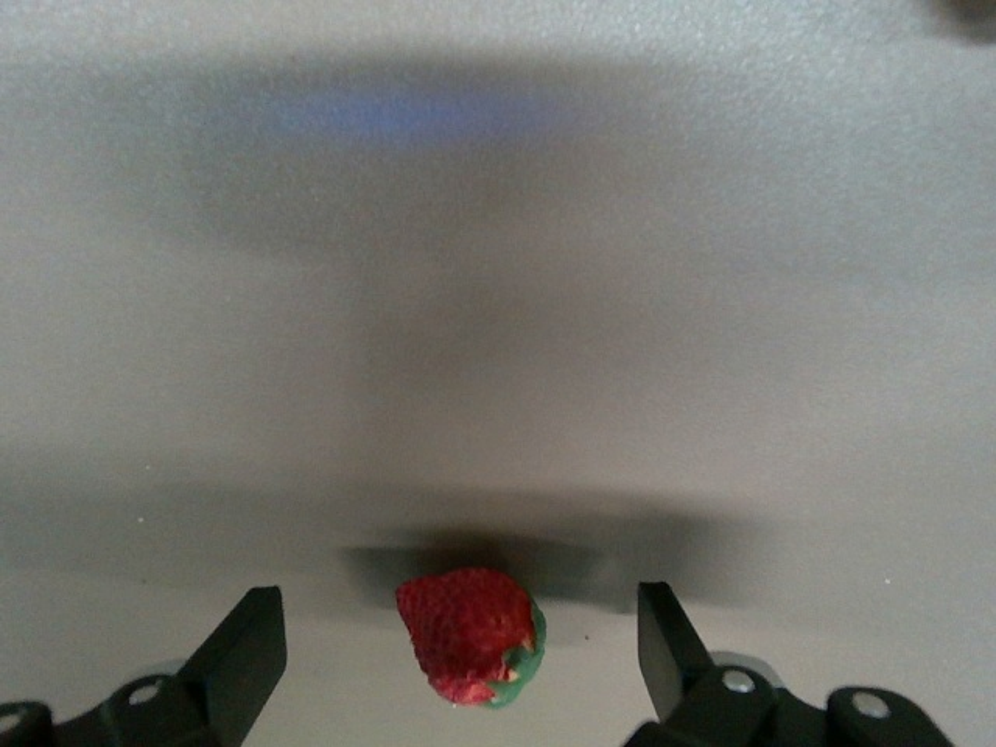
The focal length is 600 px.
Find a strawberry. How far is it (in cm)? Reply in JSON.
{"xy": [475, 626], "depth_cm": 14.0}
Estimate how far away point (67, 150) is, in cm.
11.8
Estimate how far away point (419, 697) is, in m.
0.183
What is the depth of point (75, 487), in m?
0.157
